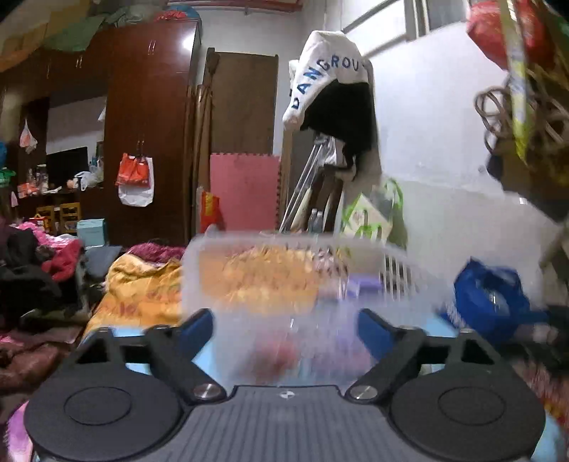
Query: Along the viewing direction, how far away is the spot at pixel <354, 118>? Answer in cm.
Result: 118.8
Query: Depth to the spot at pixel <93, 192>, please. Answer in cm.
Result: 193.5
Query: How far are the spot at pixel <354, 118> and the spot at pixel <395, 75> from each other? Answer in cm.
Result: 32.3
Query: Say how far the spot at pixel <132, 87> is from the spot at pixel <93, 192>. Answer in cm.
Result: 100.9
